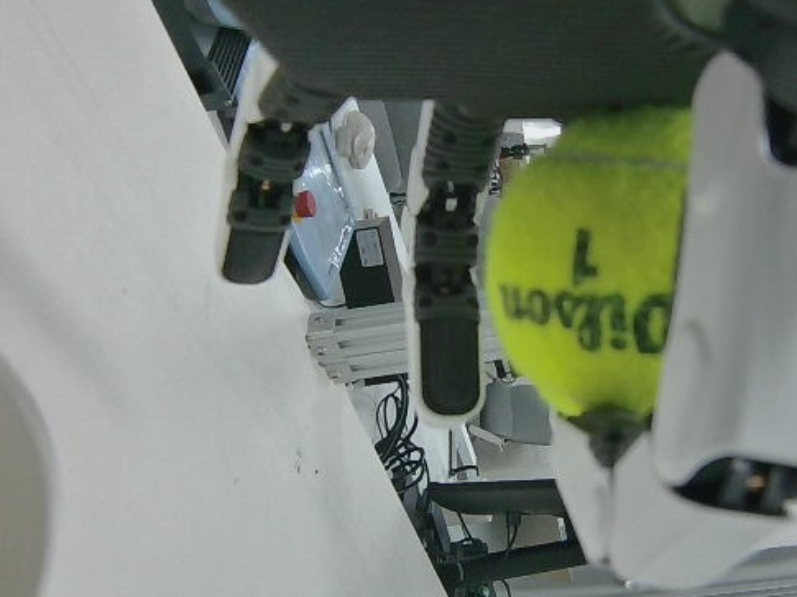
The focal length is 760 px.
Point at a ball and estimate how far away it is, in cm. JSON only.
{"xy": [598, 260], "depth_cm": 10.9}
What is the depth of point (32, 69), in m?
0.351
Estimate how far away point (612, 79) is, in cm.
10.3
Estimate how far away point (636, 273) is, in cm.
10.7
